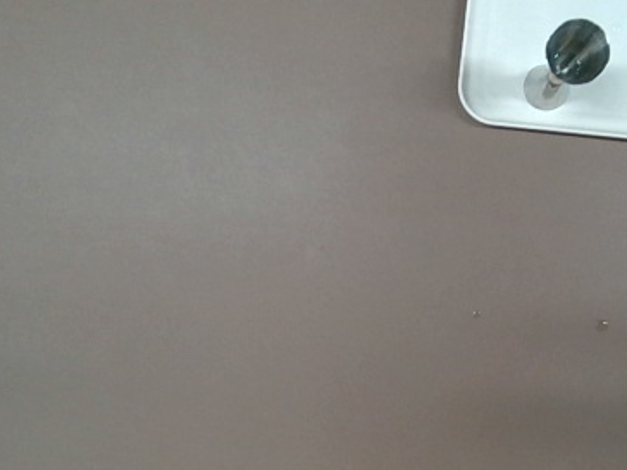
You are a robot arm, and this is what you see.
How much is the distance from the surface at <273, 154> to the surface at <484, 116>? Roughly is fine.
20 cm
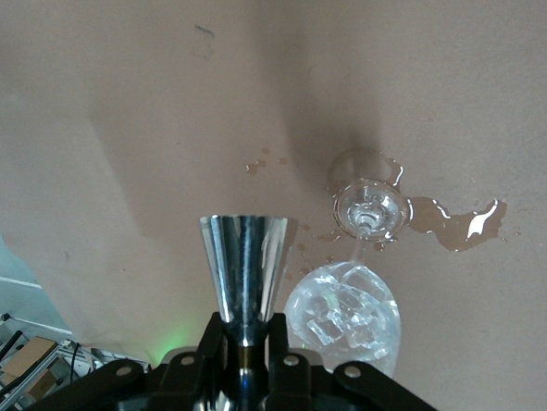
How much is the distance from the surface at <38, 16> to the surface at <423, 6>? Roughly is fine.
36 cm
